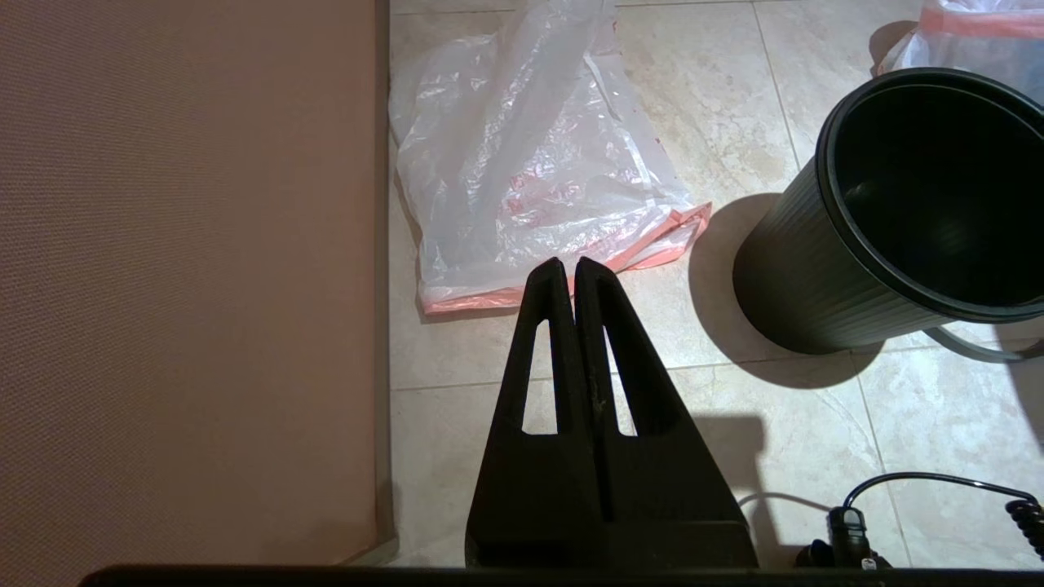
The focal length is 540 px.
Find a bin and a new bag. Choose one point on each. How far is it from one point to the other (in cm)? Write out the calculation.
Bin: pixel (922, 204), depth ≈ 62.4 cm
New bag: pixel (529, 162), depth ≈ 72.1 cm
Offset in the image plane ≈ 46.8 cm
Depth offset = 72.1 - 62.4 = 9.7 cm
Total distance = √(offset in the image plane² + depth offset²) = √(46.8² + 9.7²) = 47.8 cm
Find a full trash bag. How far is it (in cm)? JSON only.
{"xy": [979, 33], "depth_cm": 71.5}
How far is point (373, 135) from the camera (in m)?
0.701
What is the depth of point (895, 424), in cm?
67.2
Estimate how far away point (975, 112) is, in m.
0.528
